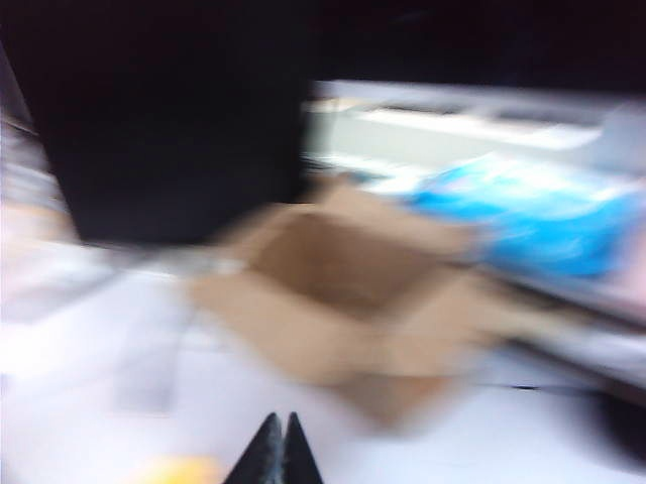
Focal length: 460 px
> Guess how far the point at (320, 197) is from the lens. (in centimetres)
Approx. 49.3 cm
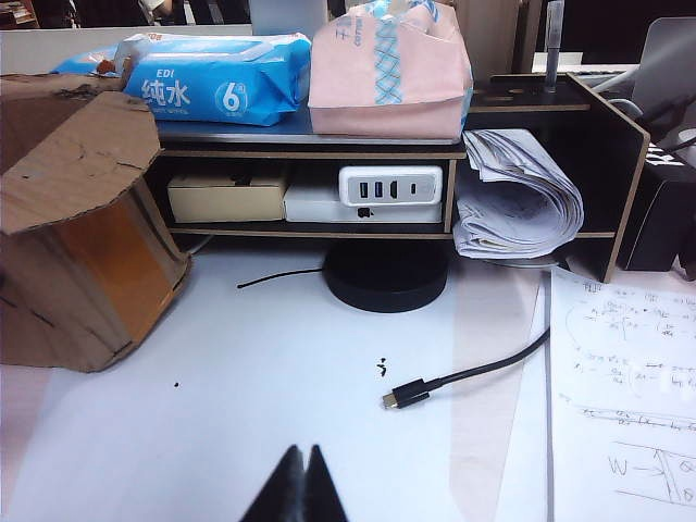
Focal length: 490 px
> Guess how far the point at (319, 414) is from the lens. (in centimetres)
Approx. 29.3 cm
